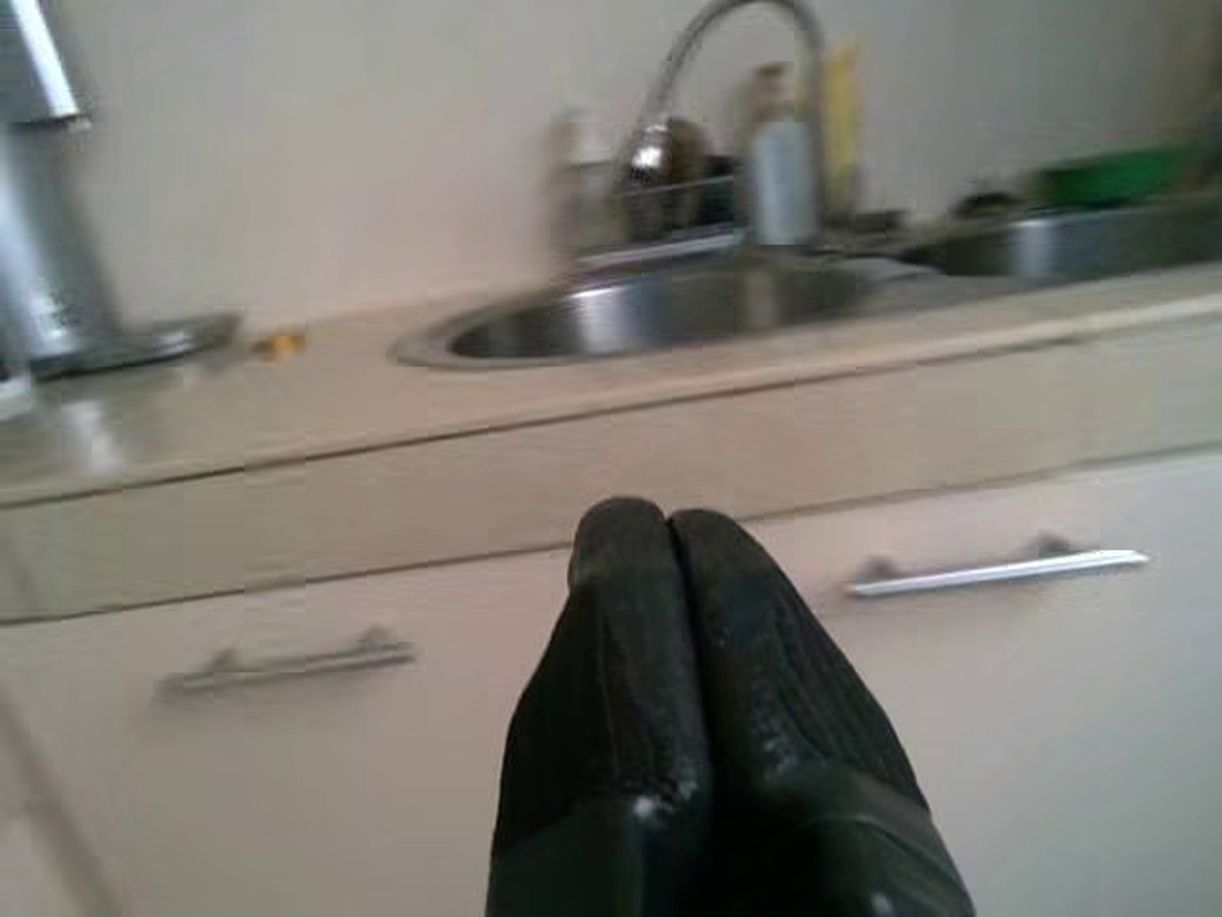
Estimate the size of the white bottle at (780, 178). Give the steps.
Real size ≈ 18.4 cm
Edges: (780, 63), (780, 245)
Size in the image = 245 - 63 = 182 px
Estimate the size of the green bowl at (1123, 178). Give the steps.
Real size ≈ 14.9 cm
Edges: (1040, 191), (1184, 169)
Size in the image = √((1184 - 1040)² + (191 - 169)²) = 146 px
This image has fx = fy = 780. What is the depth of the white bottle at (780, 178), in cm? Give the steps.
Depth = focal length · real size / size in the image = 780 · 18.4 / 182 = 78.9 cm
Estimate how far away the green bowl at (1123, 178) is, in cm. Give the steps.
Depth = focal length · real size / size in the image = 780 · 14.9 / 146 = 79.6 cm
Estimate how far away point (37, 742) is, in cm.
44.1
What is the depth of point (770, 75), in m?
0.802
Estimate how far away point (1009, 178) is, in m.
0.885
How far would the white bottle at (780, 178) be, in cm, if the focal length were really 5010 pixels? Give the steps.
Depth = focal length · real size / size in the image = 5010 · 18.4 / 182 = 506.5 cm
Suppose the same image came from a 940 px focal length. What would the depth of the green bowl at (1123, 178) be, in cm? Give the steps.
Depth = focal length · real size / size in the image = 940 · 14.9 / 146 = 95.9 cm
